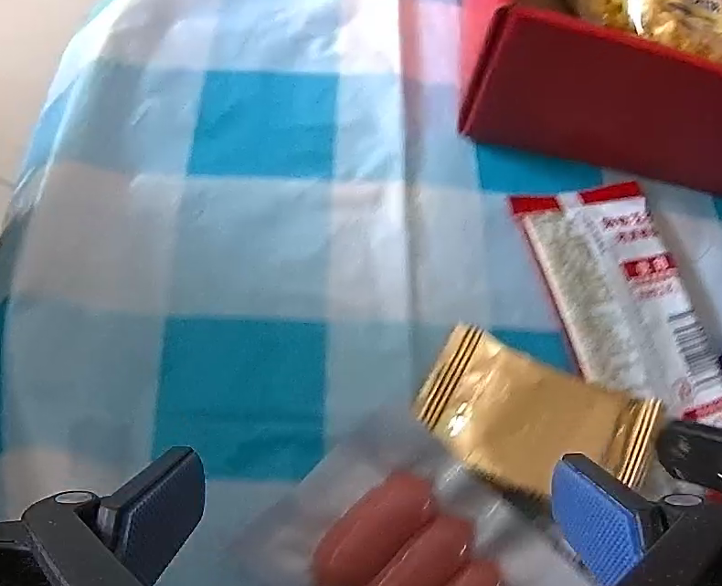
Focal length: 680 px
### For my depth test, please say which of the spot at pixel (211,564) and the spot at pixel (621,246) is the farther object.
spot at pixel (621,246)

### Could you estimate how far the red box near (703,119) is from the camera? (Unit: inches) Leave out the unit.
9.2

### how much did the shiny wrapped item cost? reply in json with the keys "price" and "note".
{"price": null, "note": "can't tell the price from the photo"}

### Estimate depth: the spot at pixel (650,364). (Unit: inches) Leave out the unit.
8.8

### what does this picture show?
a gripper is reaching over a checkered tablecloth with a few packaged items on it, including a shiny gold wrapper, a clear pack of sausage-like things, a red and white packet and part of a red box.

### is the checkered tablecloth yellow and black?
no, the tablecloth is checkered in blue and white.

